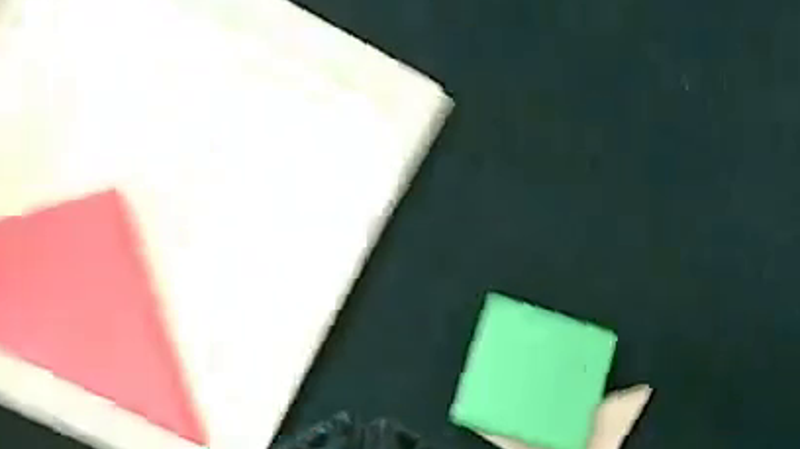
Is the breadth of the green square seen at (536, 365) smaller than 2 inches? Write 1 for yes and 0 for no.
1
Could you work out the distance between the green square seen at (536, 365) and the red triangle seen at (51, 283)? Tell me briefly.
Just about 4.8 inches.
